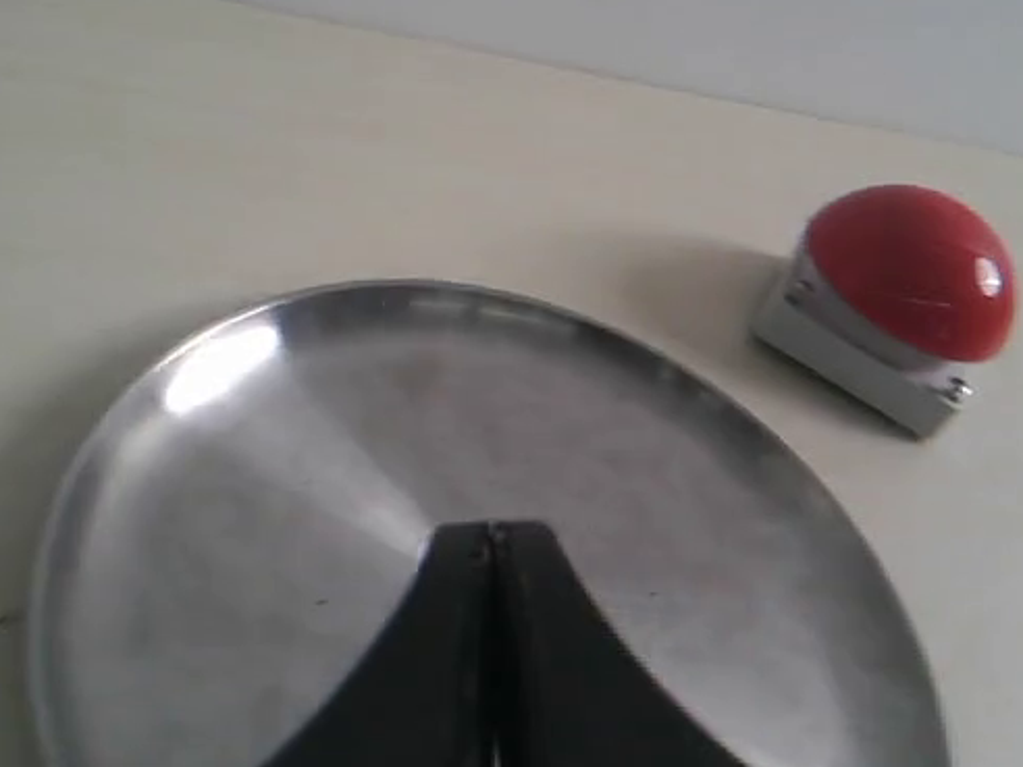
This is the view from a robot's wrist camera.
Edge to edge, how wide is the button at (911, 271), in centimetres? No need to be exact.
9 centimetres
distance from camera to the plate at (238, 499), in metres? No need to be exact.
0.30 metres
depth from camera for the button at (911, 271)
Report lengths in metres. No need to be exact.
0.39 metres
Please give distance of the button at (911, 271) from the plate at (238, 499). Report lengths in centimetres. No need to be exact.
26 centimetres
